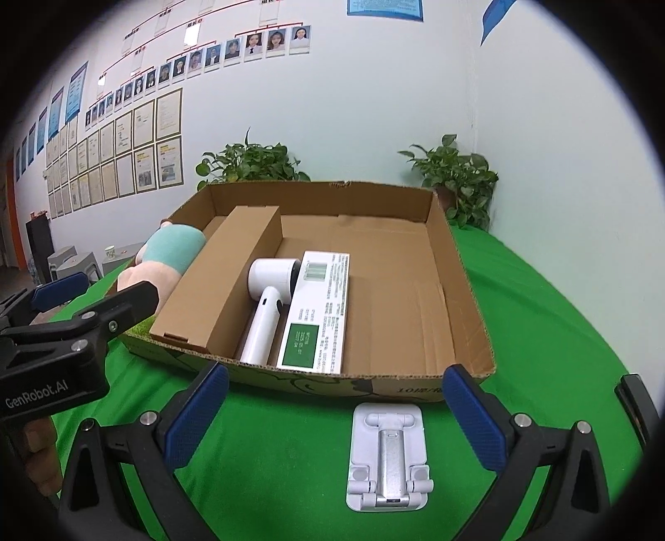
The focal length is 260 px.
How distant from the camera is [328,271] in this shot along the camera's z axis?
30.7 centimetres

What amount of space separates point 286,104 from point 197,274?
1.149 meters

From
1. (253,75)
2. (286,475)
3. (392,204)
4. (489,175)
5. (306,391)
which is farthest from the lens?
(253,75)

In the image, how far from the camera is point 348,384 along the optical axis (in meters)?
0.197

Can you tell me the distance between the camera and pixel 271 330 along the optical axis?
0.261m

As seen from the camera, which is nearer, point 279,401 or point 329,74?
point 279,401

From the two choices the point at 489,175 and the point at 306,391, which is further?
the point at 489,175

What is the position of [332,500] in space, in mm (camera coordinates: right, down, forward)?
(-3, 163, 147)

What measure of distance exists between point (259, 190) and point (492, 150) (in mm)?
961

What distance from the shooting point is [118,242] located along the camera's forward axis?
1.450 m

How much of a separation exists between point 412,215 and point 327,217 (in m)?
0.158

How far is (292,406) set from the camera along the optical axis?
8.94 inches

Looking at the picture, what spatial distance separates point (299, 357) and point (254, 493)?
131 millimetres

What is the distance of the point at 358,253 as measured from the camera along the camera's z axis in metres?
0.389

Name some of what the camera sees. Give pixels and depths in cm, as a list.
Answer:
- pink-and-teal plush toy [171, 253]: 26.6 cm
- white-and-green carton [320, 311]: 26.6 cm
- shallow cardboard tray [465, 286]: 26.2 cm
- long brown box [225, 283]: 25.8 cm
- white hair dryer [267, 304]: 26.9 cm
- white folded phone stand [388, 453]: 16.7 cm

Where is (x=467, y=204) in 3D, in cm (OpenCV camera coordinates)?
(51.7, -32.6, 86.6)

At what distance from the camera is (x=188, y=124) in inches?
41.41

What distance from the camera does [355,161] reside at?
3.681 feet
